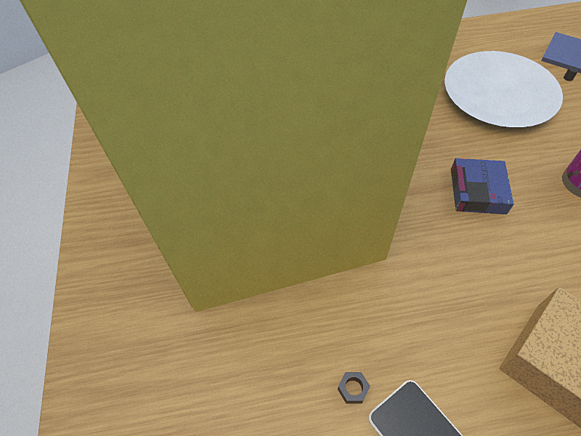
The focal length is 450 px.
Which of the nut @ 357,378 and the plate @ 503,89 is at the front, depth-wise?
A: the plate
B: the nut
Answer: B
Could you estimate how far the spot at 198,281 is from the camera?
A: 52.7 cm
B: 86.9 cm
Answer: A
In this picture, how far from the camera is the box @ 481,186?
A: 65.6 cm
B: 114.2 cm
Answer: A
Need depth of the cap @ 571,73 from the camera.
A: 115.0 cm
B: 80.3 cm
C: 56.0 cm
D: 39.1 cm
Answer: B
